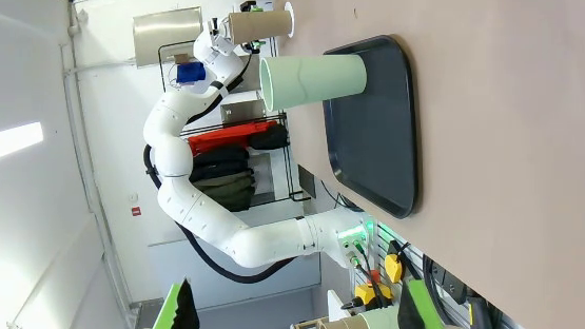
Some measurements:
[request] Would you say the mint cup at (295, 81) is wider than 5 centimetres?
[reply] yes
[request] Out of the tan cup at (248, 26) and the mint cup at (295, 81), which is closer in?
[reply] mint cup
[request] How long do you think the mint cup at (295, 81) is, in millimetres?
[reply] 171
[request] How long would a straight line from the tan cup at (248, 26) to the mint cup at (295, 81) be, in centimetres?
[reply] 45.6
